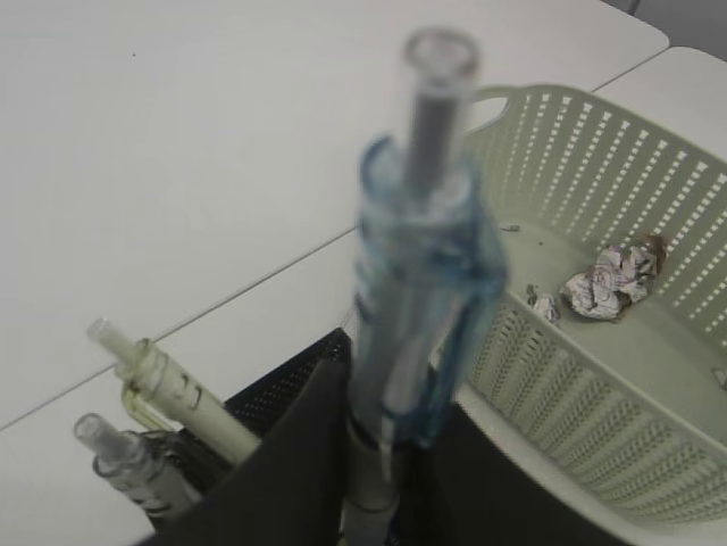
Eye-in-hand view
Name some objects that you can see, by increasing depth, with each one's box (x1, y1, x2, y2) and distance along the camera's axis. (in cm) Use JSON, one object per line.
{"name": "black mesh basket", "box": [167, 329, 351, 495], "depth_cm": 16.2}
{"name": "beige plastic basket", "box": [469, 85, 727, 522], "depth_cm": 19.3}
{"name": "crumpled paper", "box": [526, 284, 560, 324], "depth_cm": 27.7}
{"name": "crumpled paper", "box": [561, 234, 666, 321], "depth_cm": 32.1}

